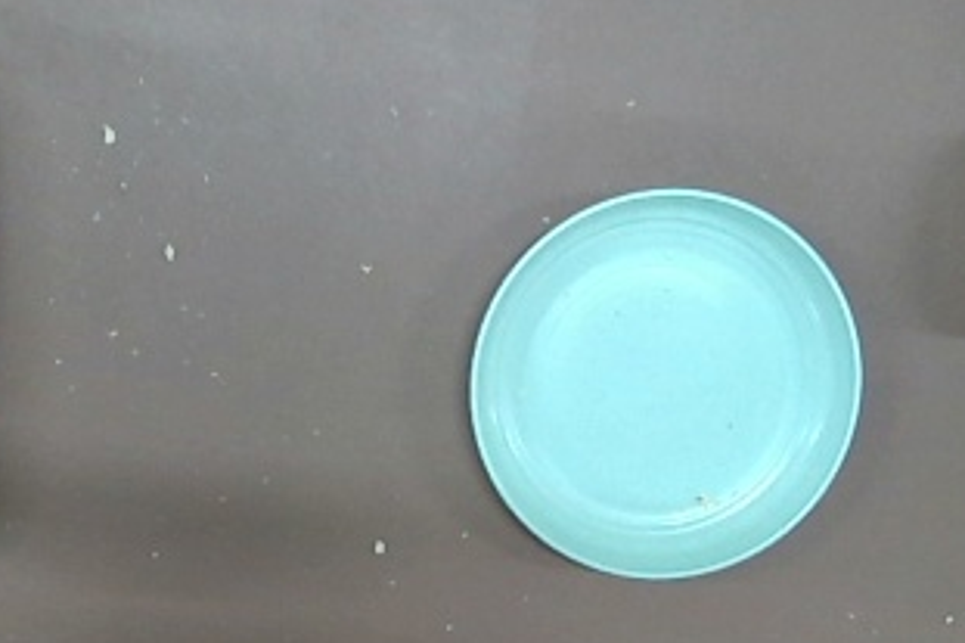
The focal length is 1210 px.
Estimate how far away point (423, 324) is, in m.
0.619
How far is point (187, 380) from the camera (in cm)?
62.0
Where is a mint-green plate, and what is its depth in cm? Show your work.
Position in the image: (668, 368)
Edges: (473, 383), (861, 383)
Apparent size = 861 − 473 = 388 px
True size ≈ 19.6 cm
Distance from the camera = focal length × true size / apparent size = 1210 × 19.6 / 388 = 61.1 cm
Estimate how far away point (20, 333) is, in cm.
61.5
